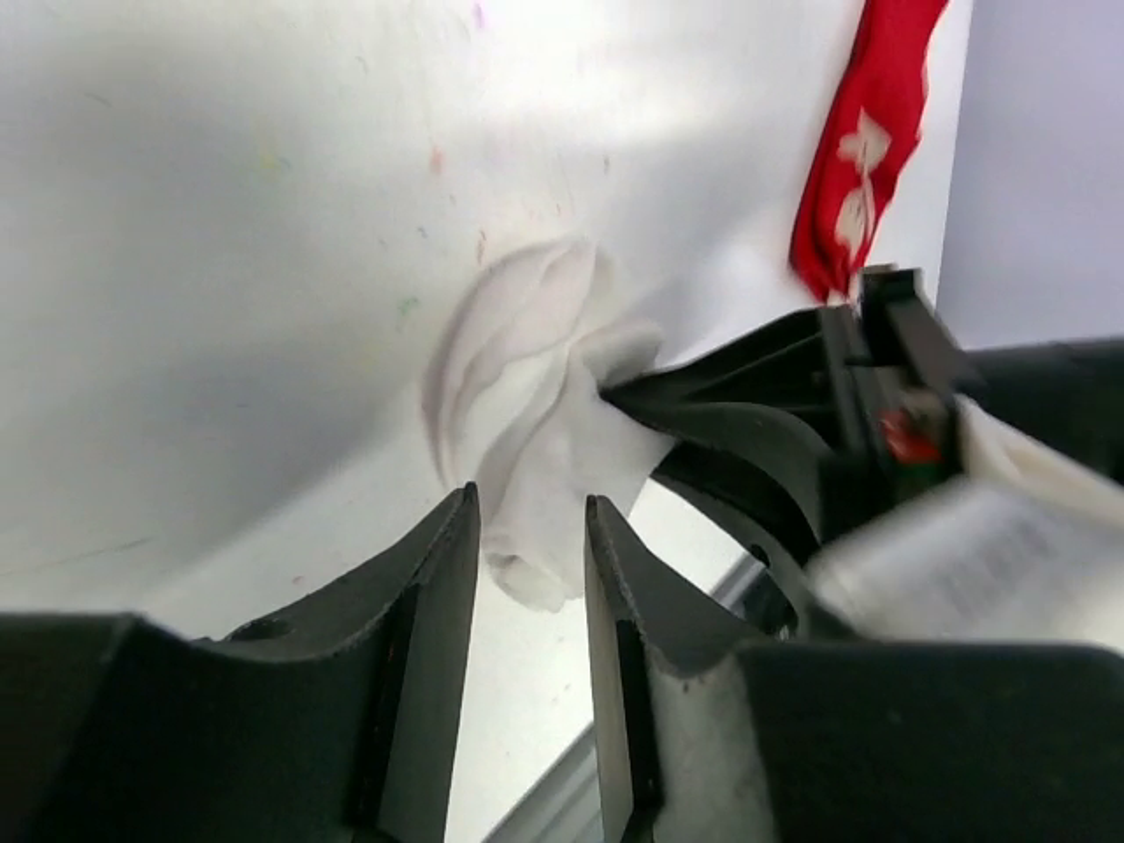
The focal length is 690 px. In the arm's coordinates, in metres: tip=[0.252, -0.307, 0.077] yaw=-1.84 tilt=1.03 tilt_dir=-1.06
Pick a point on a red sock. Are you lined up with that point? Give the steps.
Red sock: at (868, 141)
Spot straight below the gripper: (365, 453)
Gap right in the picture ≈ 0.309 m
Gap up in the picture ≈ 0.120 m
Picture right, in the arm's axes = (cos(yaw), sin(yaw)) = (cos(-1.84), sin(-1.84)) = (-0.266, -0.964)
Picture up, in the arm's axes = (-sin(yaw), cos(yaw)) = (0.964, -0.266)
Move = gap right × picture right + gap up × picture up = 0.309 × (-0.266, -0.964) + 0.120 × (0.964, -0.266) = (0.033, -0.330) m
Goal = tip + move = (0.252, -0.307) + (0.033, -0.330) = (0.285, -0.637) m
Length of the move = √(0.033² + (-0.330)²) = 0.332 m
Lined up (within 0.02 m)? 0.332 ≥ 0.02, so no
